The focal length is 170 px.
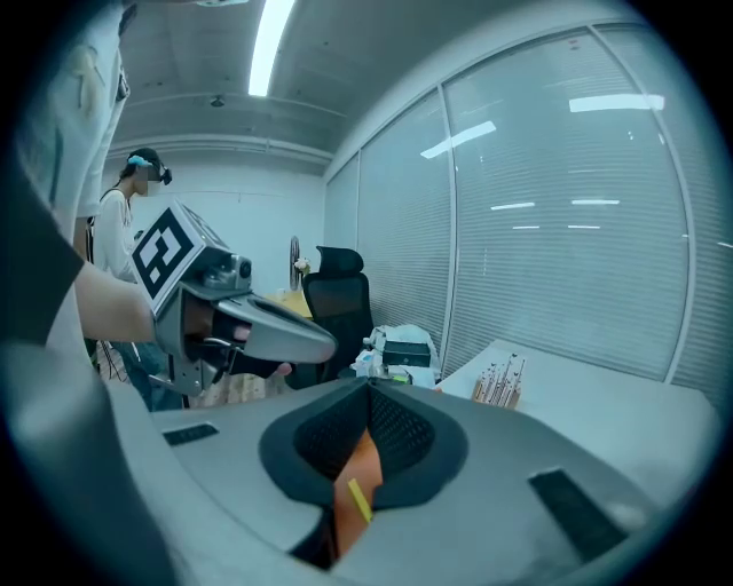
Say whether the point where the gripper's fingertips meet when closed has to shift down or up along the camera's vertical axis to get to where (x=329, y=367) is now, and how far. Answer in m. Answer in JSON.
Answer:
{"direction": "down", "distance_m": 0.348}

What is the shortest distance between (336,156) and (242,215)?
5.382 ft

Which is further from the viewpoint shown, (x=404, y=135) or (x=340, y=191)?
(x=340, y=191)

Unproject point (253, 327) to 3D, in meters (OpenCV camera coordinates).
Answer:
(-0.079, 0.027, 0.106)

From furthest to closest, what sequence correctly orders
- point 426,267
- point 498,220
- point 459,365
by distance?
point 426,267 > point 459,365 > point 498,220

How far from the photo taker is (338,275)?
0.972m

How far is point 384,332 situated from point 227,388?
147.8cm

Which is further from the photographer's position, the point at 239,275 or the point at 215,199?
the point at 215,199

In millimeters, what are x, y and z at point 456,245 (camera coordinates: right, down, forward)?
(501, -241, 887)

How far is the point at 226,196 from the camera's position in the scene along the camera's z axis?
1.948 meters

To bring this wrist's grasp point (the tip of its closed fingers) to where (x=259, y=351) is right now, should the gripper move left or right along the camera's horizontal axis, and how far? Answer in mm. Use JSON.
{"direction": "left", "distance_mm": 71}

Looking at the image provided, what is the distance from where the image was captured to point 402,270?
1260 mm

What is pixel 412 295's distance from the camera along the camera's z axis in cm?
118.4

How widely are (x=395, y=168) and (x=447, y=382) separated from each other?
1491 millimetres

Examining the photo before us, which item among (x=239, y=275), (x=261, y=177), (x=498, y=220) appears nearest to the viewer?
(x=239, y=275)

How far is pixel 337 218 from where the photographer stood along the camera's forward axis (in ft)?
7.224

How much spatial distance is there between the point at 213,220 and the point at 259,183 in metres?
0.878

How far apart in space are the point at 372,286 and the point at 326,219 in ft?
5.132

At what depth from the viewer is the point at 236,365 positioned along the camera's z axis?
0.144 meters

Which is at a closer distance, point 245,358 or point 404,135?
point 245,358

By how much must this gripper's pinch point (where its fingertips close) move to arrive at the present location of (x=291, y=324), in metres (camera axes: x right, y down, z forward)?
(-0.053, -0.025, 0.022)

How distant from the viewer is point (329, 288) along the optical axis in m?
0.907

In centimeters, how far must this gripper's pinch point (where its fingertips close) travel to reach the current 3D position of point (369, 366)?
48.7

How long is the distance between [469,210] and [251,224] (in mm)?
2665

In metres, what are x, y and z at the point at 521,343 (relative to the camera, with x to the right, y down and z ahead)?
(0.696, 0.249, 0.601)

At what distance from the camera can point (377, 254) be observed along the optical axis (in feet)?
4.955

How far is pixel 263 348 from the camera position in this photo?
0.363 feet
